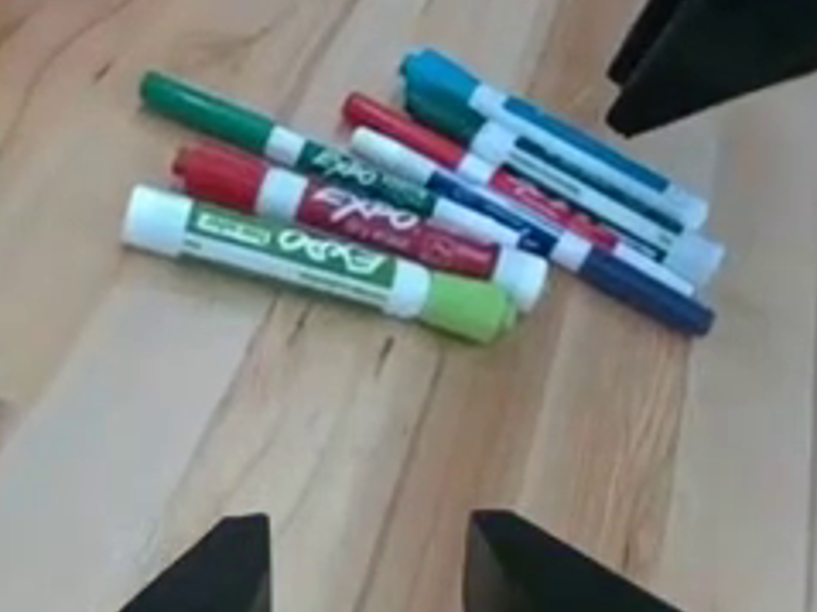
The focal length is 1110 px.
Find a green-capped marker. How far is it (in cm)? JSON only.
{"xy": [176, 227], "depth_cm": 32.7}
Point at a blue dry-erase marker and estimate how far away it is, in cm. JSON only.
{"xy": [432, 76], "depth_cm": 39.6}
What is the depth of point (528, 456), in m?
0.323
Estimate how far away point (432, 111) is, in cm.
39.8
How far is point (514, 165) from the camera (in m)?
0.386
